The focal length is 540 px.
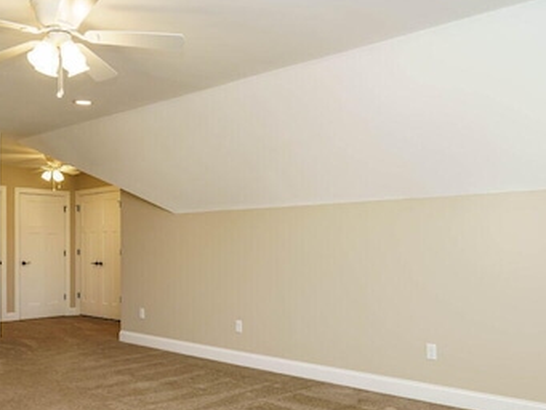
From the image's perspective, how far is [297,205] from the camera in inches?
212

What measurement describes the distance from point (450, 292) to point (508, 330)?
0.48m

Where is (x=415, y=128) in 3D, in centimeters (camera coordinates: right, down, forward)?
(100, -54, 411)

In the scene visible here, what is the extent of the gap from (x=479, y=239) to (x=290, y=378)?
6.90ft

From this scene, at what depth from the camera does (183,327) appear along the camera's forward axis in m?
6.25

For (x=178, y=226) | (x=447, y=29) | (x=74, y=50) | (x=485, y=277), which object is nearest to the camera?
(x=74, y=50)

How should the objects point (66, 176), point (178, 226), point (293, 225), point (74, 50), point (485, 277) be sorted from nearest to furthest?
point (74, 50) → point (485, 277) → point (293, 225) → point (178, 226) → point (66, 176)

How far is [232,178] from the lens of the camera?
17.7ft

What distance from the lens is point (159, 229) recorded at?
6.62 meters

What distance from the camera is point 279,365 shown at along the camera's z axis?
5.34m

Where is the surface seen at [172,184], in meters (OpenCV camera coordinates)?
(-1.13, -0.22, 5.92)

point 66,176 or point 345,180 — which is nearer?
point 345,180

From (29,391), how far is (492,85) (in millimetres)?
4218

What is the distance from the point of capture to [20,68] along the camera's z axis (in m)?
3.90

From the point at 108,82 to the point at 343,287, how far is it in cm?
271

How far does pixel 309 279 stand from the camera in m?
5.23

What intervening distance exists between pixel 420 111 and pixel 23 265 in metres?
7.32

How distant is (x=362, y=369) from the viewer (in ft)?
15.8

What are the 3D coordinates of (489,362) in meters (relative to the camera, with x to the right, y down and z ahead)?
(1.59, 1.19, 4.21)

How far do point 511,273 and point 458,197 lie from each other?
2.24ft

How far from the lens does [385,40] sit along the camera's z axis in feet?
12.3

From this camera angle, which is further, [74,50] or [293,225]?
[293,225]

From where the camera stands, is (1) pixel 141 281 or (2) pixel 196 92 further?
(1) pixel 141 281
